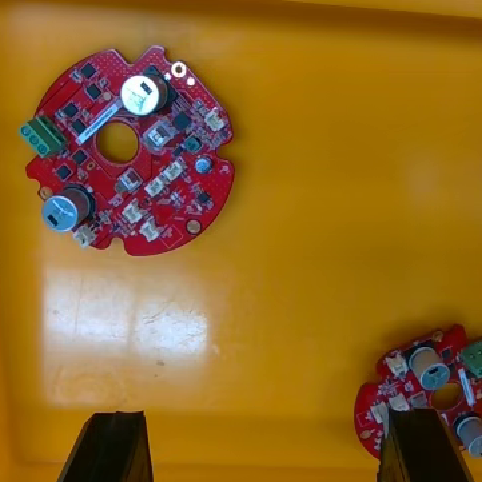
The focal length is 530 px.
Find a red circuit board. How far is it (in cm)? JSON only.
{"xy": [187, 206], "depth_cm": 23.4}
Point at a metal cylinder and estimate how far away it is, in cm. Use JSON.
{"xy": [427, 366], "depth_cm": 26.1}
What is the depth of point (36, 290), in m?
0.27
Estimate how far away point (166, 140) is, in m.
0.23
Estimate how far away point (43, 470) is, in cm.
30.5
